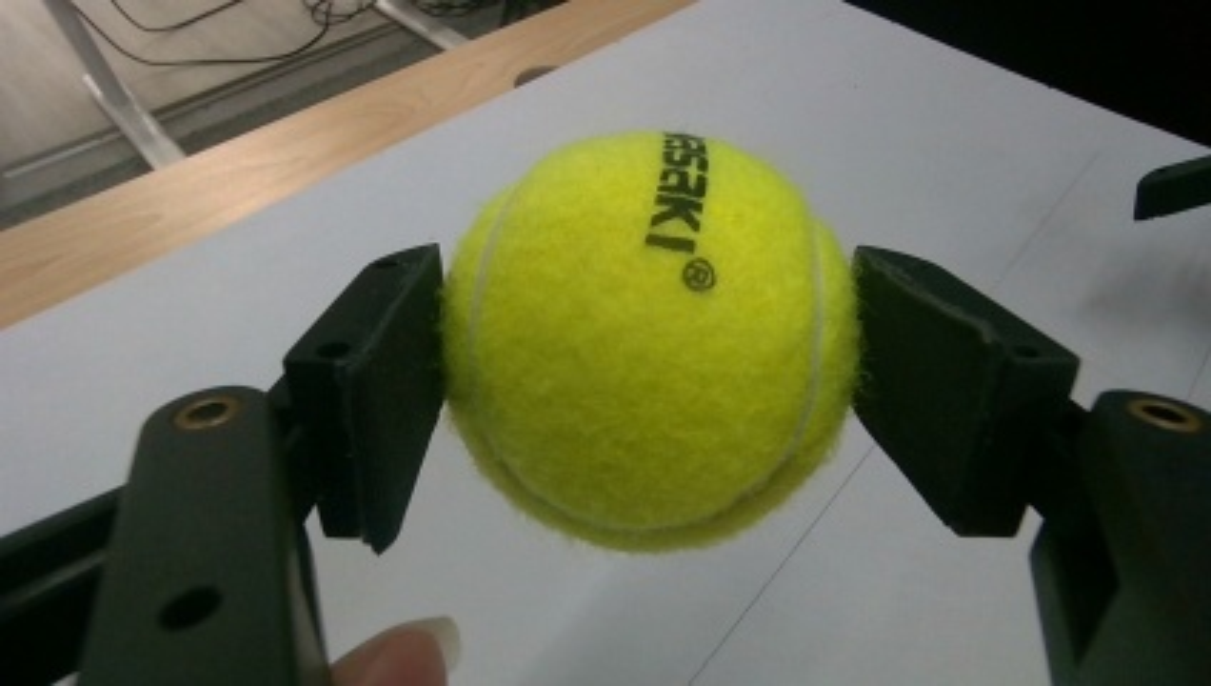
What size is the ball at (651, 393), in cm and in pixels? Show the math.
Actual size ~ 6.6 cm
Edge pixels: (651, 132), (651, 547)
Size in the image = 547 - 132 = 415 px
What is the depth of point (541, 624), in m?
0.206
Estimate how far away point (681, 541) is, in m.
0.098
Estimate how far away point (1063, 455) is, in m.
0.074
